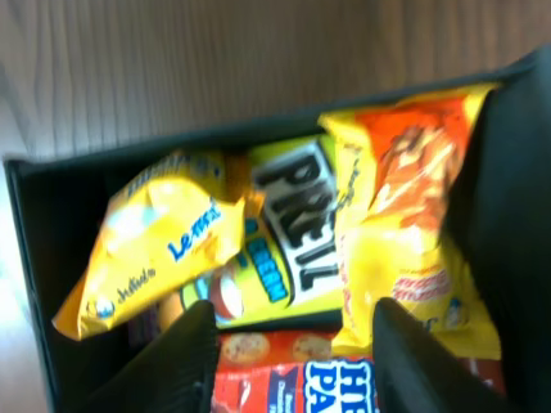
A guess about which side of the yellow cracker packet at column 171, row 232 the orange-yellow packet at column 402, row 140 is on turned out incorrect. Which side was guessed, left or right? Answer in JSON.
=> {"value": "left"}
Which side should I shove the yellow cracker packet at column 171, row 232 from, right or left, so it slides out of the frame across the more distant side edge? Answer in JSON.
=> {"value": "left"}
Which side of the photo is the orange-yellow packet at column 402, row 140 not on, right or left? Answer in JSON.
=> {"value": "left"}
